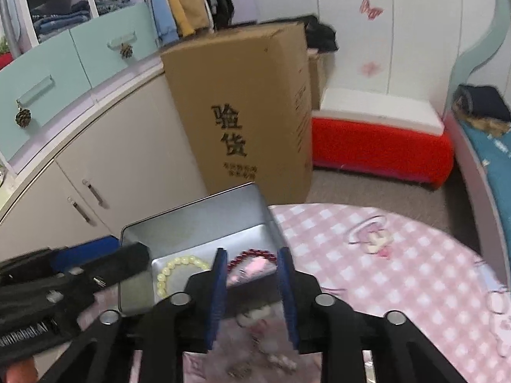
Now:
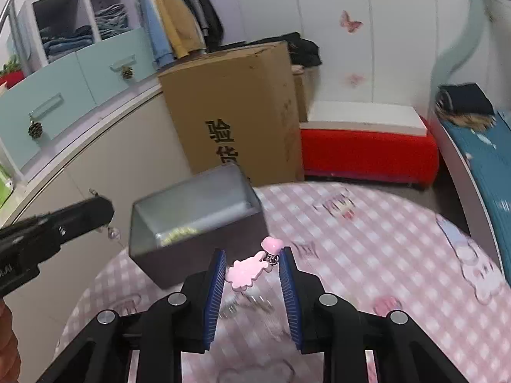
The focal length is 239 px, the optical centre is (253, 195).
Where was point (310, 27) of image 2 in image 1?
[327, 10]
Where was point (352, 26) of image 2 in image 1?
[372, 13]
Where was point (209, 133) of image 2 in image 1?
[215, 118]
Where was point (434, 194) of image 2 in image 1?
[444, 195]
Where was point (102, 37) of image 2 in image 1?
[100, 13]
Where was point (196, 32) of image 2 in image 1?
[204, 9]
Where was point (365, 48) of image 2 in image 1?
[385, 37]
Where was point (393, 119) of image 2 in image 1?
[409, 114]
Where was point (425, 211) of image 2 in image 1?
[464, 251]
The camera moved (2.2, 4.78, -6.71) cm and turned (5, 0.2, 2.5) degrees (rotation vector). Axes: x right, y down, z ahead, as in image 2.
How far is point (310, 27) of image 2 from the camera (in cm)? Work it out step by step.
Same point in image 1: (327, 10)
Lens distortion: too large to triangulate
Estimated depth ≈ 106.8 cm
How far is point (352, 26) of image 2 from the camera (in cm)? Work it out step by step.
Same point in image 1: (372, 13)
Lens distortion: too large to triangulate
Estimated depth ≈ 98.2 cm
